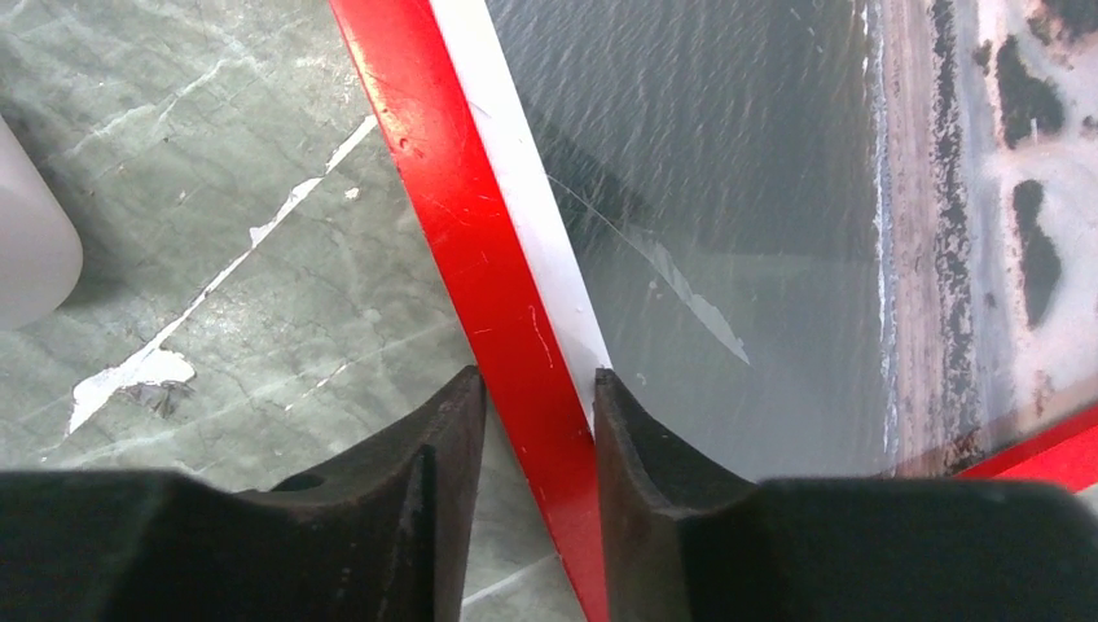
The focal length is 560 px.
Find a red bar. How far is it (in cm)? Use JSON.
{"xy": [390, 26], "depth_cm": 12.3}
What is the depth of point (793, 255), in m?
0.162
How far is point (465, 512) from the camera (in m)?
0.121
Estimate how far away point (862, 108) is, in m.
0.157
